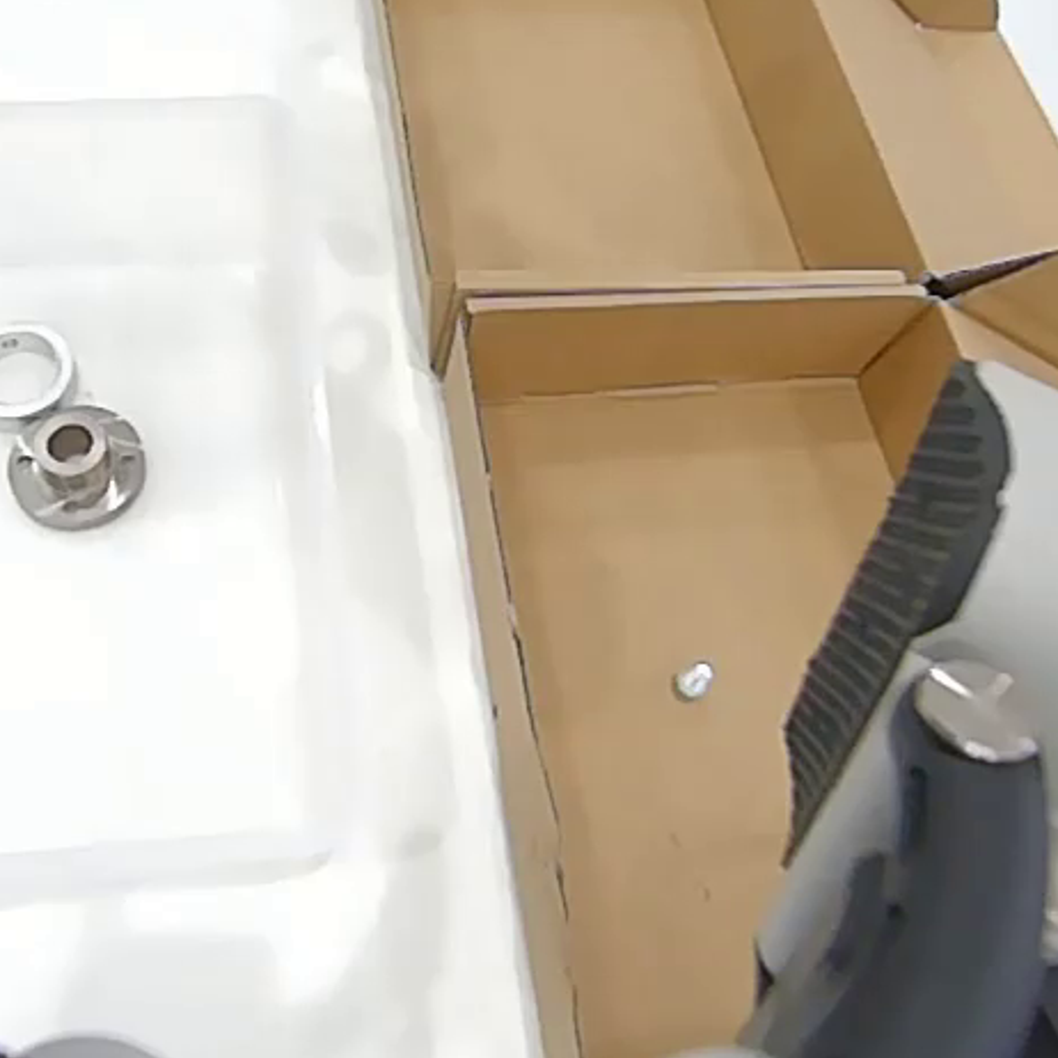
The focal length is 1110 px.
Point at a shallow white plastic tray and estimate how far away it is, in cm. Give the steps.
Position in the image: (122, 708)
Edges: (7, 104), (45, 896)
Apparent size = sqrt((45 - 7)^2 + (896 - 104)^2) = 793 px
Actual size ≈ 30.6 cm
Depth = focal length * actual size / apparent size = 1110 * 30.6 / 793 = 42.8 cm
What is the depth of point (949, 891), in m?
0.068
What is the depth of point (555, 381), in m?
0.498
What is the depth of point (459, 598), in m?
0.459
